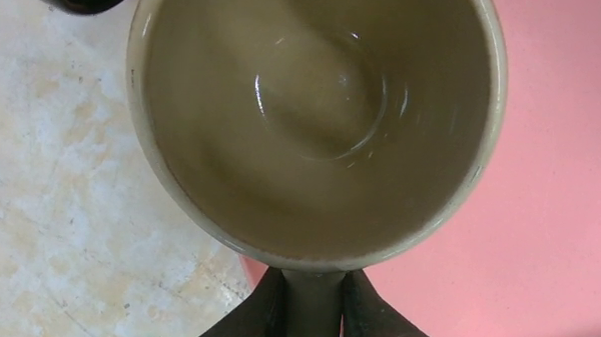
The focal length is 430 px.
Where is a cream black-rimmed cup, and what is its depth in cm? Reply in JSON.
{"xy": [317, 85], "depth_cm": 14.7}
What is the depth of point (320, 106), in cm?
14.9
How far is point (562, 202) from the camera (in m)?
0.196
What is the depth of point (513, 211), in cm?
19.8
